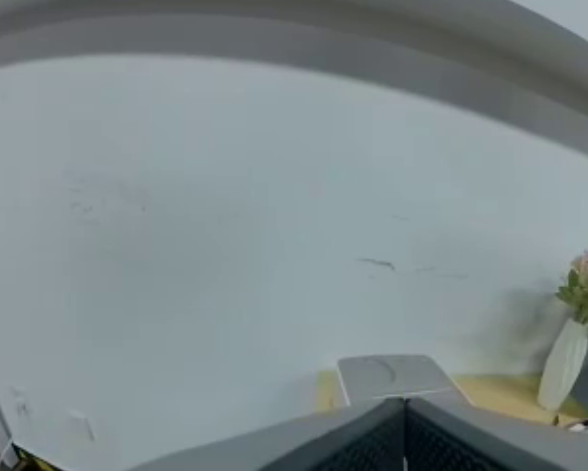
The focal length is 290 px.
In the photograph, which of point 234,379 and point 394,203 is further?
point 234,379

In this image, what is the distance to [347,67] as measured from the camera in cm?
57.6

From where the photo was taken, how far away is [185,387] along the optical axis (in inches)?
27.77

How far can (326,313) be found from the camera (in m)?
0.625

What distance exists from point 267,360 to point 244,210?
0.329 m

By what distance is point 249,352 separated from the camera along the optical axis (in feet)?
2.175

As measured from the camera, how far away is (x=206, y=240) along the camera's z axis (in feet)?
2.148

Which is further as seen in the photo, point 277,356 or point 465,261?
point 277,356

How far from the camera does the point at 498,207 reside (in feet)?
1.780

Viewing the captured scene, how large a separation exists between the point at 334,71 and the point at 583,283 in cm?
68.0

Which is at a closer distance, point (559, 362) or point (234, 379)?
point (559, 362)

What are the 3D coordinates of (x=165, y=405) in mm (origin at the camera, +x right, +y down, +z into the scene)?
(-355, 419, 725)

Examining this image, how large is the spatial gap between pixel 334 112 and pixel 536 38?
454mm

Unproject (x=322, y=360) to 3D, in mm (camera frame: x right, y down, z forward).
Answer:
(52, 278, 637)

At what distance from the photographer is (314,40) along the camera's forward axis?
22.96 inches

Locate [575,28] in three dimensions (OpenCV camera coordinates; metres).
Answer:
(0.478, -0.420, 0.326)

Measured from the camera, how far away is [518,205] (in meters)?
0.534

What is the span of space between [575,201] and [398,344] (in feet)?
1.887

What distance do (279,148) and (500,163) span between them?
0.481 m

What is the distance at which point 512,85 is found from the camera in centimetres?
51.3

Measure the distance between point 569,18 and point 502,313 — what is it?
26.18 inches
